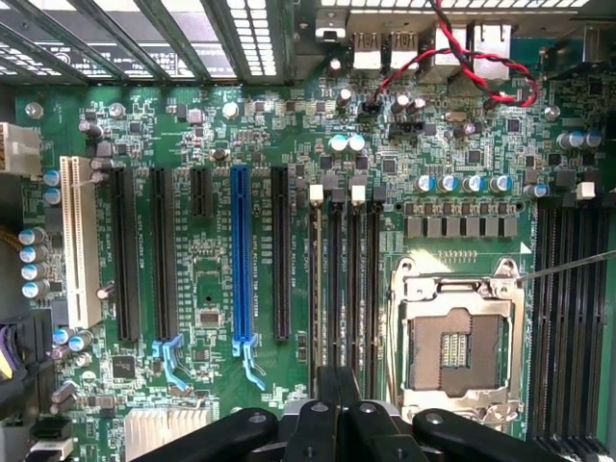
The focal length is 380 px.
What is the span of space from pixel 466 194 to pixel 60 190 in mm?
213

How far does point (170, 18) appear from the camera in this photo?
5.09 inches

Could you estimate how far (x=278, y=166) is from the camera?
0.196m

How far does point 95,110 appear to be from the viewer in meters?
0.196

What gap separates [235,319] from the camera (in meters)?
0.199

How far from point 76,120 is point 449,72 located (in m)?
0.191

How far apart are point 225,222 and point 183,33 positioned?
9.3cm

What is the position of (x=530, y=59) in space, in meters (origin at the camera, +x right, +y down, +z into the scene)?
(0.116, -0.091, 0.194)

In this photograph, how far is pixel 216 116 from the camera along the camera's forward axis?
198mm

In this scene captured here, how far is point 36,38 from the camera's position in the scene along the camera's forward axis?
17.6cm

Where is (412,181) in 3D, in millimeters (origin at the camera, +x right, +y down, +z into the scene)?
(57, -29, 204)

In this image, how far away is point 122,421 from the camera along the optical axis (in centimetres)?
21.0

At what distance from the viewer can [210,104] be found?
197 mm

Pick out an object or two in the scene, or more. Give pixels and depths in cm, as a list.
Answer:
- motherboard [211,279]: 20.5 cm

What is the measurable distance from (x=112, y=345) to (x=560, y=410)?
255 millimetres
